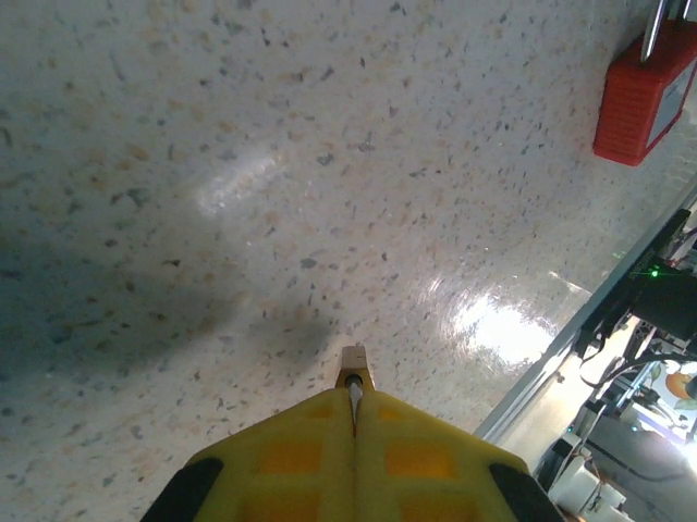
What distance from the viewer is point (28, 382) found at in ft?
0.24

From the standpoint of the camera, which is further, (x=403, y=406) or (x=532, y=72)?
(x=532, y=72)

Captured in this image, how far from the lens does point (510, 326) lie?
0.25 meters

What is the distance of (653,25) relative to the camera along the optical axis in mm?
150

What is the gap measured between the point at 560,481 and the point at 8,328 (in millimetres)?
995

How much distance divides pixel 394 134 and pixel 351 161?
0.56 inches

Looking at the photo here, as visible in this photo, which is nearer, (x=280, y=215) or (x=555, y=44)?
(x=280, y=215)

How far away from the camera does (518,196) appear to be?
0.17m

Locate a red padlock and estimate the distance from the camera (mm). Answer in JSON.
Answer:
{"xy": [643, 99], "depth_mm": 166}

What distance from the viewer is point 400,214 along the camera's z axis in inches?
4.79

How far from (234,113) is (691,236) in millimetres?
661

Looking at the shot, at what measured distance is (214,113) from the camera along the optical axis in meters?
0.07

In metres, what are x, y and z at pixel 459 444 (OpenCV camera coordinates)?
(0.018, 0.030, 0.068)

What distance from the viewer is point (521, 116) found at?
0.14 m

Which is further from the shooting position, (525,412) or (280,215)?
(525,412)

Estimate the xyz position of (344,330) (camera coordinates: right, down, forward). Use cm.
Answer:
(-0.1, 2.2, 13.1)

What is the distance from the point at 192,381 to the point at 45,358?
32 mm

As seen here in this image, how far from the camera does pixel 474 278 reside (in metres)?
0.18
